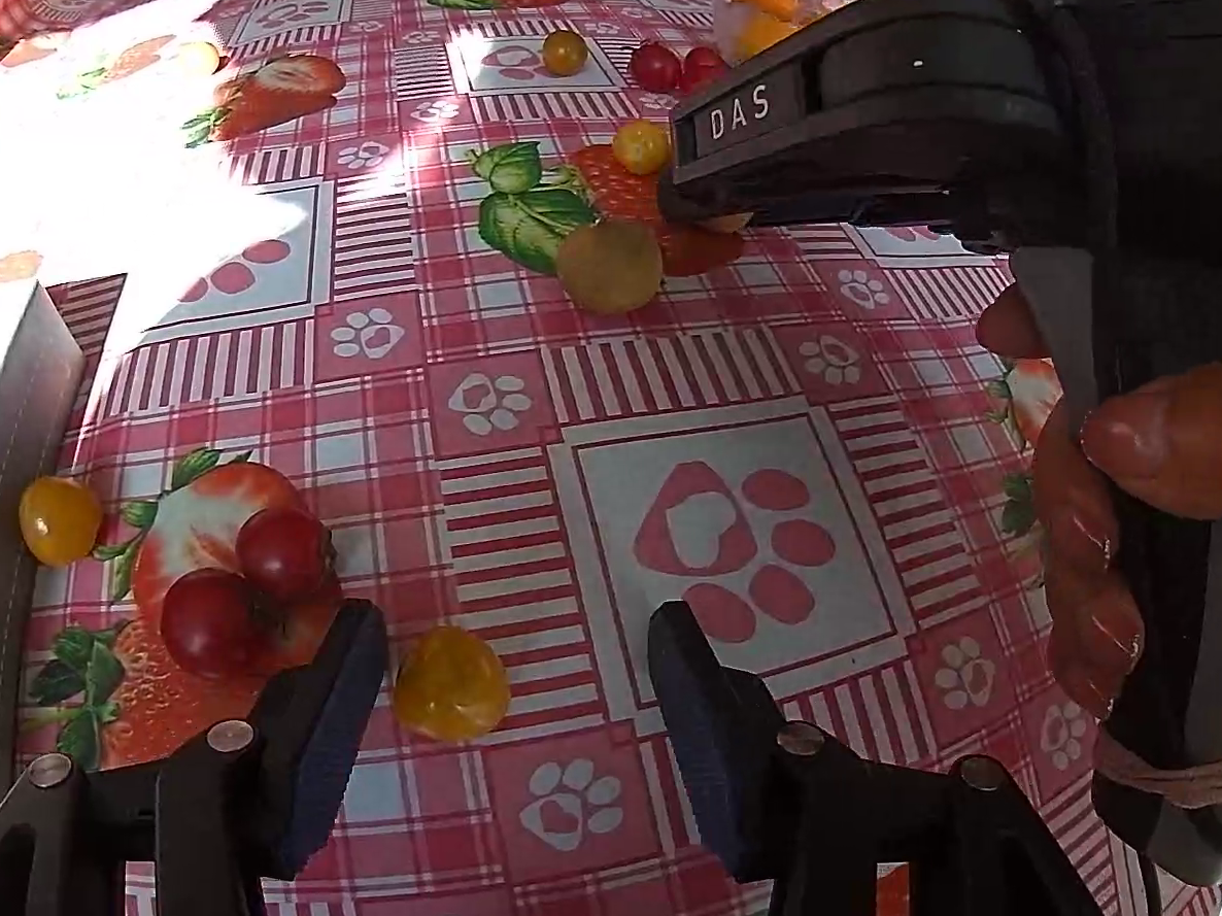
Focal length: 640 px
[request] Straight-line distance, the yellow cherry tomato near (449,684) to the red cherry tomato near (283,549)?
[reply] About 1.6 inches
[request] The yellow cherry tomato near (449,684) width?
[reply] About 0.8 inches
